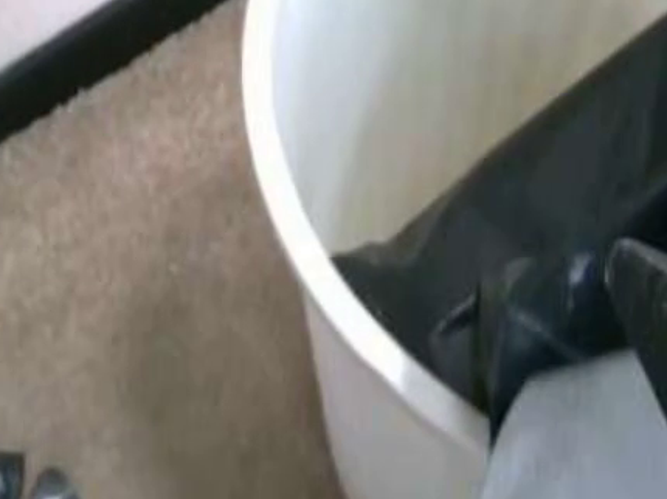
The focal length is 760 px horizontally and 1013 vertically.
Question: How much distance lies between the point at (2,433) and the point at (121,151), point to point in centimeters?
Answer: 19.3 centimetres

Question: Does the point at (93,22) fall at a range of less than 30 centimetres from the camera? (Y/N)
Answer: N

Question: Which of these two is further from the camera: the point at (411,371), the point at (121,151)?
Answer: the point at (121,151)

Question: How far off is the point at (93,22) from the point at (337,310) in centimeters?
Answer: 42.3 centimetres

